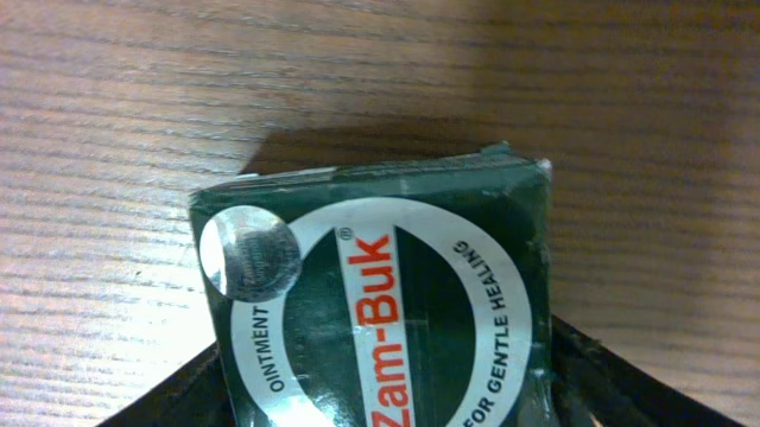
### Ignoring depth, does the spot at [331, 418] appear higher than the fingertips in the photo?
No.

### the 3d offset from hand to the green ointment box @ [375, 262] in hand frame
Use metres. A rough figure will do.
Right by 0.00m, up by 0.04m, back by 0.02m.

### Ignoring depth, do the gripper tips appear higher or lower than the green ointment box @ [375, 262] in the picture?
Lower.

